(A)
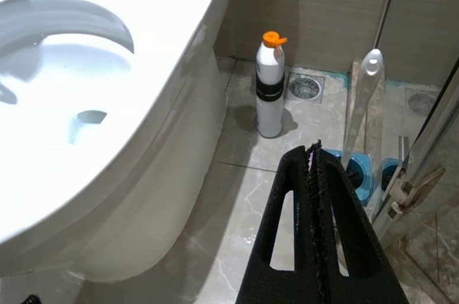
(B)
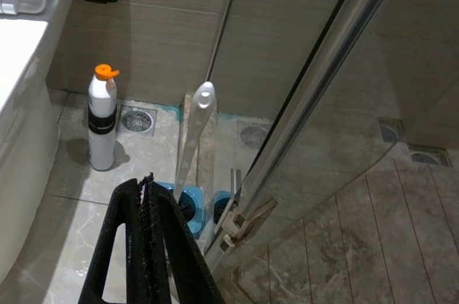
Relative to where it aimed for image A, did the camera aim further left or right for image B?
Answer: right
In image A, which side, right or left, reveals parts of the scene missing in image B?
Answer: left
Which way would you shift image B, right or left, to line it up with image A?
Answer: right
